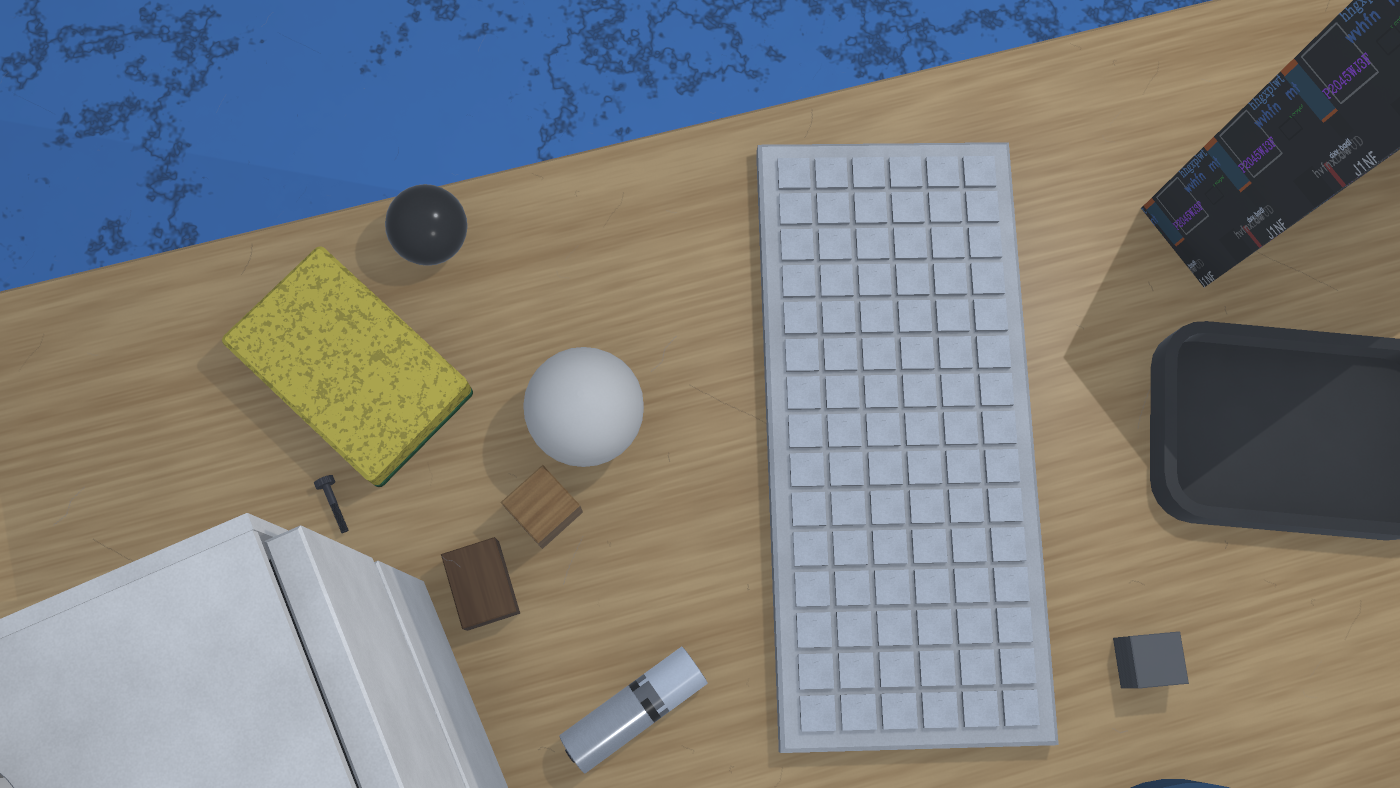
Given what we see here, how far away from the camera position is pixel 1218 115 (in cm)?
69.4

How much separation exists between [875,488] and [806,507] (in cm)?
3.5

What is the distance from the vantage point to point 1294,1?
2.331 feet

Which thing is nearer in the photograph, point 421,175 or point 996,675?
point 996,675

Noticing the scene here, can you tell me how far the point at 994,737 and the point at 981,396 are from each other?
16.2 centimetres

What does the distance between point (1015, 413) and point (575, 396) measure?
0.217m

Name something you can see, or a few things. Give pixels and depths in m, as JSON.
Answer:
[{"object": "ball", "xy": [426, 224], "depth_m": 0.625}, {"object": "block", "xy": [542, 506], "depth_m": 0.610}]

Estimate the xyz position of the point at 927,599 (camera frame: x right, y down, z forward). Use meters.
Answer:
(0.107, 0.097, 0.616)

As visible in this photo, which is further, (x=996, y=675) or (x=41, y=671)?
(x=996, y=675)

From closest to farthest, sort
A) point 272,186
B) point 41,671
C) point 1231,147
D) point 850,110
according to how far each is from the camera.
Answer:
point 41,671 < point 1231,147 < point 850,110 < point 272,186

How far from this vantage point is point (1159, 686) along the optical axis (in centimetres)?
60.4

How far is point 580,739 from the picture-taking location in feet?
1.946

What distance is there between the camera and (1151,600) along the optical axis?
2.088 ft

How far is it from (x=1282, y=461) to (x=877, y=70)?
1.025m

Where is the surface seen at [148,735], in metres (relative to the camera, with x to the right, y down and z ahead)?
(-0.160, 0.099, 0.380)

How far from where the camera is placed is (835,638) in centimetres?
61.3

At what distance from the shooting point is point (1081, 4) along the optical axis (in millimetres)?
1610

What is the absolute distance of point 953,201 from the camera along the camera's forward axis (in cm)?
66.0
